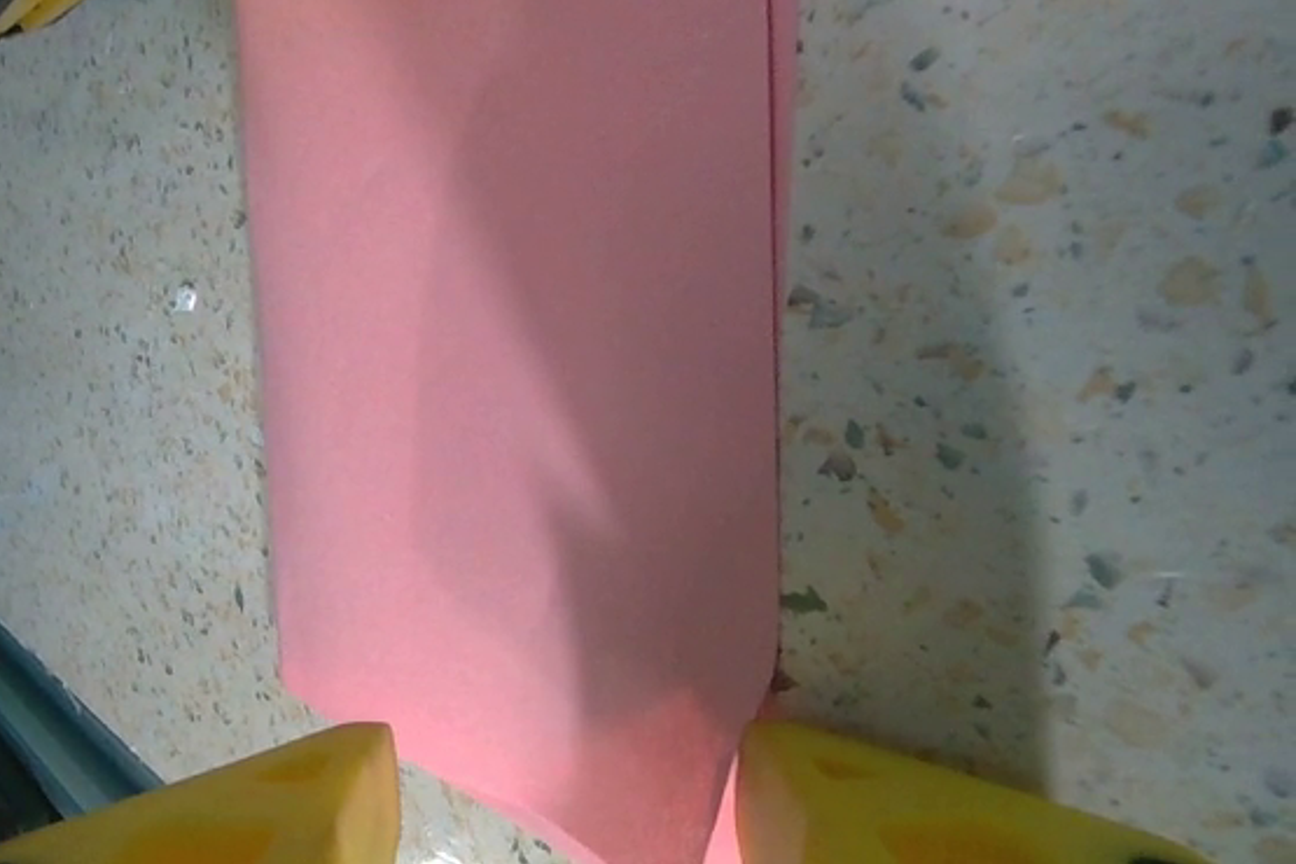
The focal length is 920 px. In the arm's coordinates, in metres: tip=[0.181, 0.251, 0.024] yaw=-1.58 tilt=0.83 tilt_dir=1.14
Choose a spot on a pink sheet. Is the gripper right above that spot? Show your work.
Pink sheet: at (514, 71)
Going straight down, the gripper lands at: (665, 717)
Gap right in the picture ≈ -0.021 m
Gap up in the picture ≈ 0.074 m
Picture right, in the arm's axes = (cos(yaw), sin(yaw)) = (cos(-1.58), sin(-1.58)) = (-0.009, -1.000)
Picture up, in the arm's axes = (-sin(yaw), cos(yaw)) = (1.000, -0.009)
Move = gap right * picture right + gap up * picture up = -0.021 * (-0.009, -1.000) + 0.074 * (1.000, -0.009) = (0.074, 0.020) m
Target = tip + move = (0.181, 0.251) + (0.074, 0.020) = (0.255, 0.271) m
Length of the move = sqrt(0.074^2 + 0.020^2) = 0.077 m
Lined up (within 0.02 m)? 0.077 >= 0.02, so no
